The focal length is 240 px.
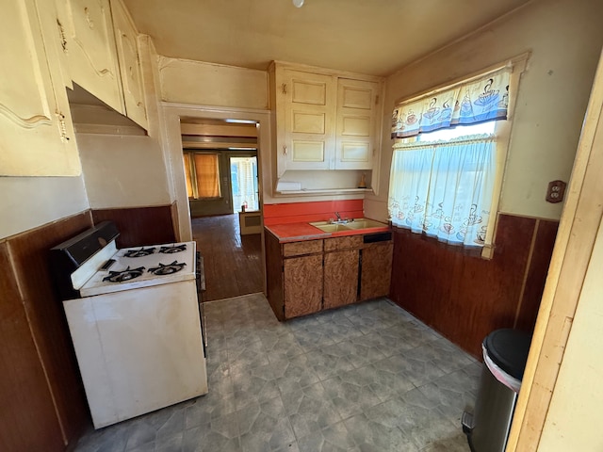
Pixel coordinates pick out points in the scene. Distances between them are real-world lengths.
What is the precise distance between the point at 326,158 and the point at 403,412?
82.6 inches

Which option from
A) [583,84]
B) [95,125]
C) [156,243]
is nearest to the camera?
[583,84]

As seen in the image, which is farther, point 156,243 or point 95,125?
point 156,243

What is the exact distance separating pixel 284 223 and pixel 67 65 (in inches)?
79.9

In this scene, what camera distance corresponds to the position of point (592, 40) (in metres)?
1.20

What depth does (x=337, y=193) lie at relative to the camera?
284cm

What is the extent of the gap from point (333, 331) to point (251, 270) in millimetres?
1724

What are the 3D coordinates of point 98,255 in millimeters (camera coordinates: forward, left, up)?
(1502, 1260, -184)

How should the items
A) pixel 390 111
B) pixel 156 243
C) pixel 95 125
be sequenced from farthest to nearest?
pixel 390 111, pixel 156 243, pixel 95 125

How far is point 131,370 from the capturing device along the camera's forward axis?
137cm

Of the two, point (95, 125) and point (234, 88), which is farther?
point (234, 88)

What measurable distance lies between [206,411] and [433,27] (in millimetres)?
2885

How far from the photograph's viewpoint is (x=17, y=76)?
1.96ft

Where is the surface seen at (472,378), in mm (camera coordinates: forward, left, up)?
(1720, -1215, -1081)

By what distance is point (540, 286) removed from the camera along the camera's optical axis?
1.47 metres

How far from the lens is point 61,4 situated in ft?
2.66

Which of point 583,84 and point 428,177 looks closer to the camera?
point 583,84

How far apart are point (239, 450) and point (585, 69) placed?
105 inches

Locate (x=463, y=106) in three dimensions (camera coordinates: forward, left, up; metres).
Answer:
(1.72, -1.15, 0.85)

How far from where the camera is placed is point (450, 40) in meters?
1.77

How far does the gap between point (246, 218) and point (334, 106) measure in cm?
359

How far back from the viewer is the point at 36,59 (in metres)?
0.65

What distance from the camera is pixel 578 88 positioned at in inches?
49.6
